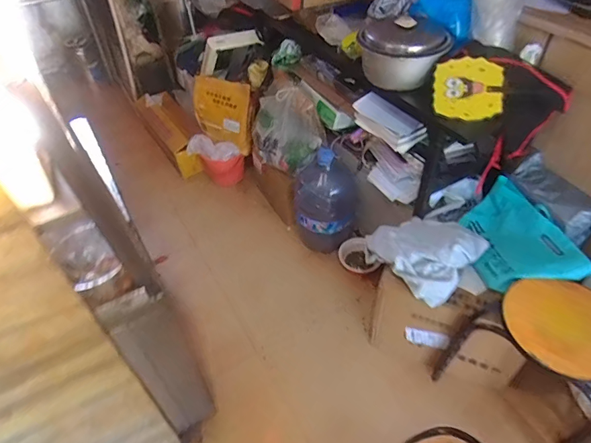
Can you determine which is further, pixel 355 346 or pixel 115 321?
pixel 355 346

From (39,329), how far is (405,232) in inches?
37.43

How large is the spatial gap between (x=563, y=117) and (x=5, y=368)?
134.7 cm

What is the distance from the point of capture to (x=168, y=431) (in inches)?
44.17

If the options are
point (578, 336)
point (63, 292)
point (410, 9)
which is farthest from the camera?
point (410, 9)

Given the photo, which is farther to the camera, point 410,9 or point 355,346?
point 355,346

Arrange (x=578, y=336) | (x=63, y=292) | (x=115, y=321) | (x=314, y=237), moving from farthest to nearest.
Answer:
1. (x=314, y=237)
2. (x=578, y=336)
3. (x=115, y=321)
4. (x=63, y=292)

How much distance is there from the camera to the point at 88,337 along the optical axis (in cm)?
75.5

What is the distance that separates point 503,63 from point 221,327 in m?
1.180

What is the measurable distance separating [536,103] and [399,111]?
14.03 inches

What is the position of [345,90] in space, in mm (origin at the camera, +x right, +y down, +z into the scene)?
(172, -451, 1444)

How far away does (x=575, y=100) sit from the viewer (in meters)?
1.054

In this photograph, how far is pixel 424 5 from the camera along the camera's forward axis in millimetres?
1193

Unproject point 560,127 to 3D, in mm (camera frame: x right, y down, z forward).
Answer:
(707, -252, 1121)

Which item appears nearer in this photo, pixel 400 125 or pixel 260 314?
pixel 400 125

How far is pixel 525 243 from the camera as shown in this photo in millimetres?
1171

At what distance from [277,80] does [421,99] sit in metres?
0.791

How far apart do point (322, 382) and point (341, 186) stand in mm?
715

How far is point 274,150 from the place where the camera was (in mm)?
1693

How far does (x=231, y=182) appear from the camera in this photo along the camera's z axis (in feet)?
6.690

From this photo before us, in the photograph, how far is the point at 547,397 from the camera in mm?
1289

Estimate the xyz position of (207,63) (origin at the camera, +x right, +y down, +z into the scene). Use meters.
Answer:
(-0.379, -0.683, 1.816)

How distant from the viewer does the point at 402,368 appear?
1.387 meters
